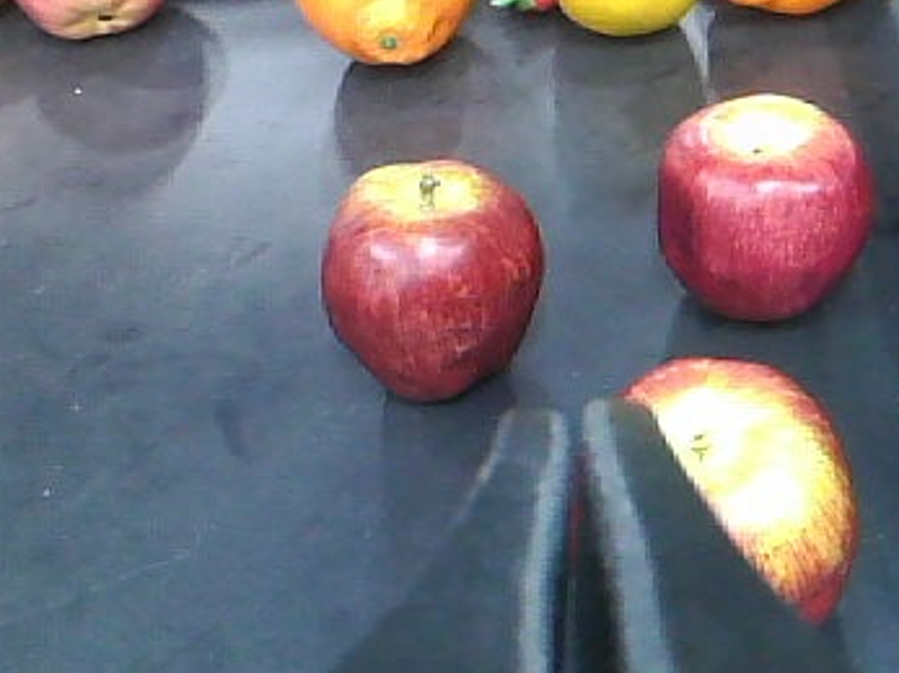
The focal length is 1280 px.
- Is the gripper lined up with the red apple at (433, 260) to within 2 inches? Reply YES or NO.
- NO
- Is the gripper going to be short of the red apple at (433, 260) even after moving 20 inches in the direction it points? Reply YES or NO.
- NO
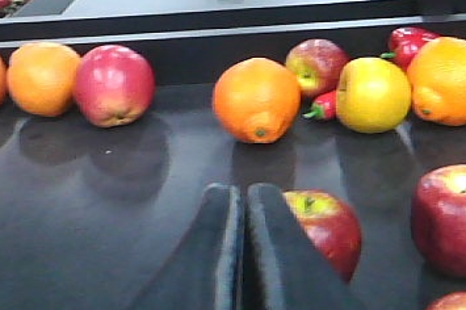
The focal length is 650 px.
- Is the gripper going to be short of the apple at (464, 209) even after moving 30 inches in the direction it points? Reply YES or NO.
- NO
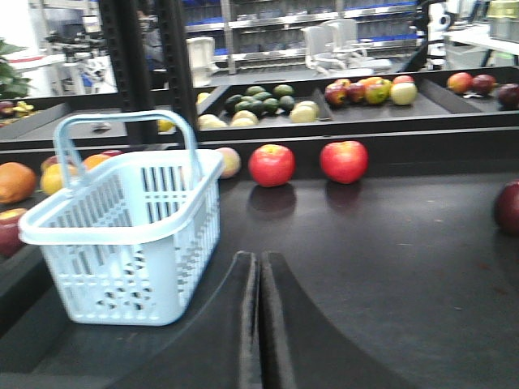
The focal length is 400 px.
- Is the gripper going to be short of the basket at (126, 235) even after moving 20 inches in the direction it points? Reply YES or NO.
- NO
